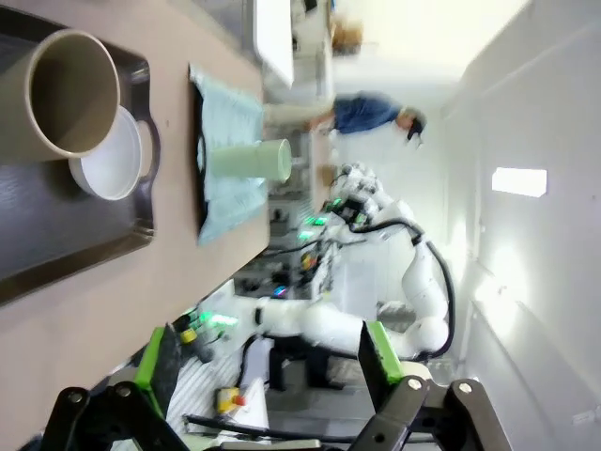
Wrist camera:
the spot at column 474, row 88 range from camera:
346.1 cm
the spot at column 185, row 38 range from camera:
58.4 cm
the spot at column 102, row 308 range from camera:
40.9 cm
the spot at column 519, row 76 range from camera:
243.7 cm
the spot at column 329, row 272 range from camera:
305.8 cm
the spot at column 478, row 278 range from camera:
355.9 cm
